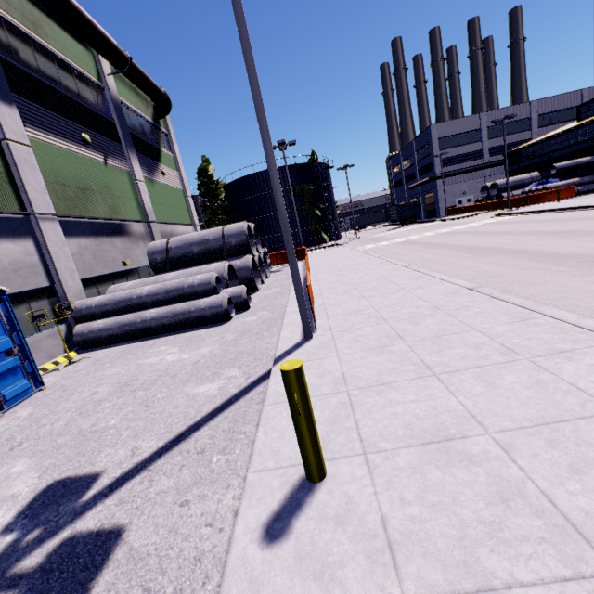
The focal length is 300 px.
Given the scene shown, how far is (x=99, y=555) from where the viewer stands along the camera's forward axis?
2746 millimetres

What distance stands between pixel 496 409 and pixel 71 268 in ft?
46.1

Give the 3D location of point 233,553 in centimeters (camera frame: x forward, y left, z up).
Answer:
(235, 50, -203)

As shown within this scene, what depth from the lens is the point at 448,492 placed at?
247 centimetres

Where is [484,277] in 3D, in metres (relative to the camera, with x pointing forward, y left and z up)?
(9.47, -5.96, 0.61)

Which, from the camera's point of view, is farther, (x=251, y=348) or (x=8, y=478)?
(x=251, y=348)

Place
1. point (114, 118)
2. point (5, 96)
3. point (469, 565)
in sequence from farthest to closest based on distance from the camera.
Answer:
point (114, 118), point (5, 96), point (469, 565)

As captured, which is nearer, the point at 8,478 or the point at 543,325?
the point at 8,478

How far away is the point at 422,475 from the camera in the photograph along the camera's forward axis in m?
2.67

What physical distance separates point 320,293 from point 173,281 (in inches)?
218

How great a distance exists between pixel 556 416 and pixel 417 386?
1424mm

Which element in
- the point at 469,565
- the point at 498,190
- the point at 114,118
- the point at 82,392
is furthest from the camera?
the point at 498,190

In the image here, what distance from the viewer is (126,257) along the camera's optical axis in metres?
15.7

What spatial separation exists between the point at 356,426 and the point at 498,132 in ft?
207

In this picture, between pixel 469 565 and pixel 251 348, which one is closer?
pixel 469 565

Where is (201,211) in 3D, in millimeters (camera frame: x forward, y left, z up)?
(42969, 13763, 12421)

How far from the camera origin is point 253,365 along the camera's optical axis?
247 inches

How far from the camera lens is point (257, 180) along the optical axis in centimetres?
4316

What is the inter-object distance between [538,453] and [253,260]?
14950mm

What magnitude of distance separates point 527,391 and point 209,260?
15.0 meters

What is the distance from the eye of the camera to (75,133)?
13.7 meters

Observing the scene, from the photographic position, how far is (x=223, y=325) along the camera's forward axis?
33.4 feet

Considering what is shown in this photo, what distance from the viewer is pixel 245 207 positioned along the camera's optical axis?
45.1 metres
